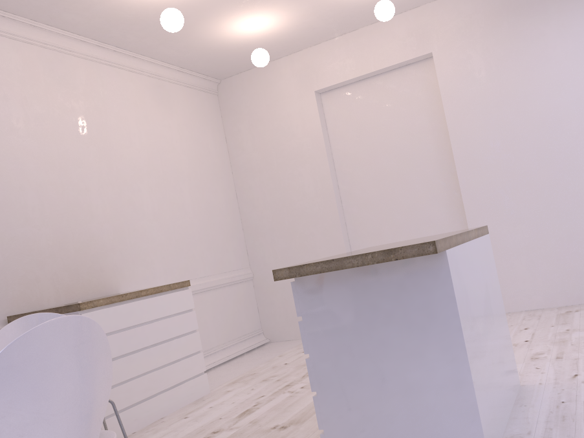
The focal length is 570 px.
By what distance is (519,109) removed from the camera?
5.00 metres

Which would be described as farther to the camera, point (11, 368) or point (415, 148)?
point (415, 148)

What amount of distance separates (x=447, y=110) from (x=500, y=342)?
3.09 m

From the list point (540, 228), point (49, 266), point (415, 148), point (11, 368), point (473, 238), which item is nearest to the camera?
point (11, 368)

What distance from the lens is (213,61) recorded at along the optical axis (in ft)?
19.0

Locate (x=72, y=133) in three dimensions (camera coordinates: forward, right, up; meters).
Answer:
(4.47, -1.70, 0.66)

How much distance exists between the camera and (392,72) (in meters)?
5.65

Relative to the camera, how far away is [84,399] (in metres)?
1.57

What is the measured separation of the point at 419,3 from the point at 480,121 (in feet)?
4.05

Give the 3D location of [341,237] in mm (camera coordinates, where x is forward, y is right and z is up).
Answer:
(5816, 499, -184)

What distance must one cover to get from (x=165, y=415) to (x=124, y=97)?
278 cm

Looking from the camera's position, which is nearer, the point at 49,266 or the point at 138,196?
the point at 49,266

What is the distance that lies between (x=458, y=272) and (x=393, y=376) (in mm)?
467

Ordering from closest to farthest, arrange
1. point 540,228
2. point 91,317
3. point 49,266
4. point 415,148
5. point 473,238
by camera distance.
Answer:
point 473,238, point 91,317, point 49,266, point 540,228, point 415,148

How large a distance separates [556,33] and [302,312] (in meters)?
3.86

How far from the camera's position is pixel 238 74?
6304 millimetres

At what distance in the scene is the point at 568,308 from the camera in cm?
474

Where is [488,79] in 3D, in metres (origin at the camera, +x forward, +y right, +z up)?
(5.11, 1.75, 1.24)

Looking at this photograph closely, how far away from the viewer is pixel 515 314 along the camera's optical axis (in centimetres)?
495

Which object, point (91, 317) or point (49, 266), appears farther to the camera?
point (49, 266)

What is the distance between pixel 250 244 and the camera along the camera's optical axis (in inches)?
248

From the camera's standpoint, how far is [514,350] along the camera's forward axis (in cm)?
368

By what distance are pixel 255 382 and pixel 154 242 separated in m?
1.58
